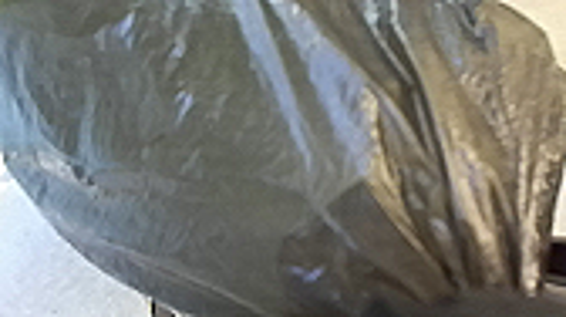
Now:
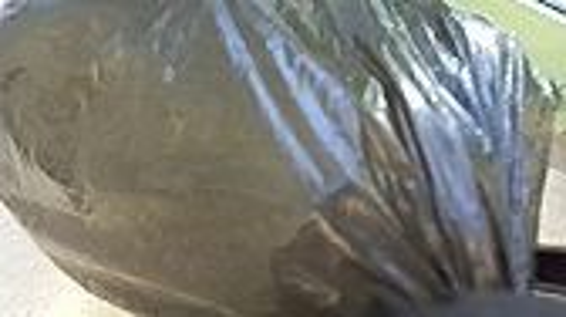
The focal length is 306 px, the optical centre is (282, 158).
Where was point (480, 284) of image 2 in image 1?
[485, 281]
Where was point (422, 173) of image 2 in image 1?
[434, 164]
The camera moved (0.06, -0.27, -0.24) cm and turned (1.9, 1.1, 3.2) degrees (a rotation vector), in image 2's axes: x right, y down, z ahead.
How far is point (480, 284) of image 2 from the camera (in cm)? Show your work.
Same point in image 1: (485, 281)
Lens distortion: small
With the camera's turn undone = (485, 281) rotated by (-1.9, -1.1, -3.2) degrees = (486, 280)
Shift in x = 486 − 480 = 6 px, too small to triangulate
Estimated depth ≈ 11.0 cm
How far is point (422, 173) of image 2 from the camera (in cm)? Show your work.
Same point in image 1: (434, 164)
Lens distortion: small
With the camera's turn undone = (434, 164) rotated by (-1.9, -1.1, -3.2) degrees = (427, 166)
Shift in y = 166 − 173 = -7 px, too small to triangulate
Estimated depth ≈ 10.9 cm
